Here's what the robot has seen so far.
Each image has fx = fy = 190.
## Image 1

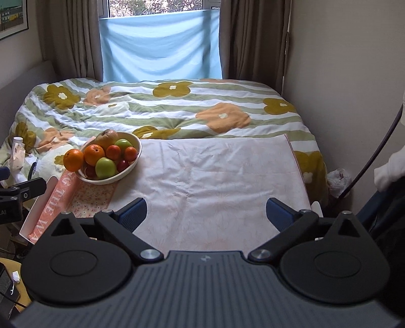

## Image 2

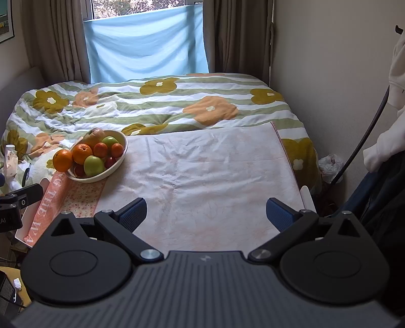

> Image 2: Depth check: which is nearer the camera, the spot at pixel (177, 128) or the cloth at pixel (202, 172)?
The cloth at pixel (202, 172)
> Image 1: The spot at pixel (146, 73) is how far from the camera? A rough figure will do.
62 in
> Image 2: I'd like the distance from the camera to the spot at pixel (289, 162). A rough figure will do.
17 in
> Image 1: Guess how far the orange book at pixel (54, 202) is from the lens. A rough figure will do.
14 in
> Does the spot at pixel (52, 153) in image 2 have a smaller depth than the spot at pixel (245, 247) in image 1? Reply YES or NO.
NO
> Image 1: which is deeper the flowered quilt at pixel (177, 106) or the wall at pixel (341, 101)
The flowered quilt
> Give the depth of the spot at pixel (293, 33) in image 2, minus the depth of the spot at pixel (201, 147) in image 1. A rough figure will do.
17 in
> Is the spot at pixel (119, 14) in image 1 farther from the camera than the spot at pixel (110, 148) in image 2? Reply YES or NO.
YES
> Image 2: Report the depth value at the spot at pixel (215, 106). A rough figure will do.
39 in
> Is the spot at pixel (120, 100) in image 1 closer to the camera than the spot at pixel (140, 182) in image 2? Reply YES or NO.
NO
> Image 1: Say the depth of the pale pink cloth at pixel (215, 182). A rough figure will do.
17 in
